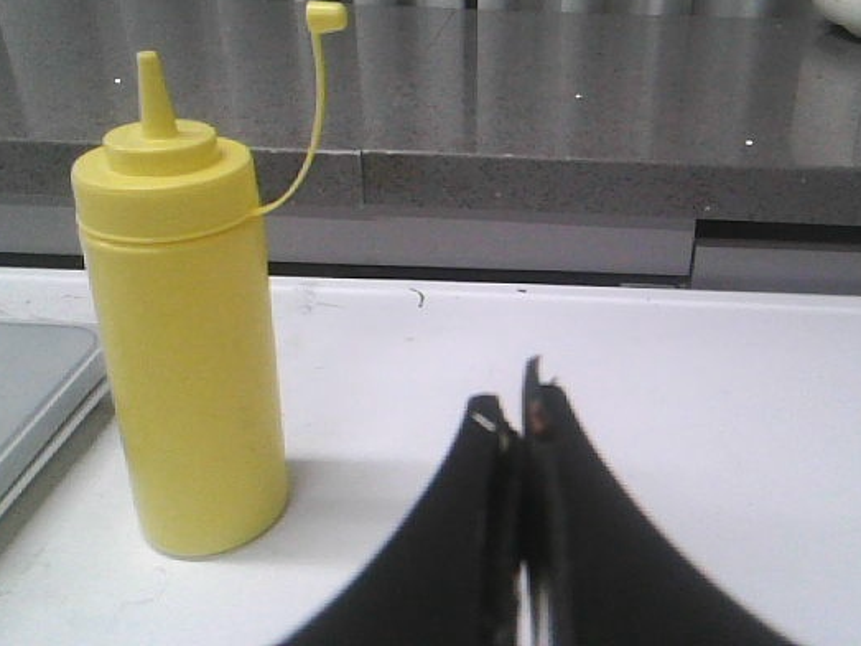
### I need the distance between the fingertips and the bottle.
That's about 20.1 cm.

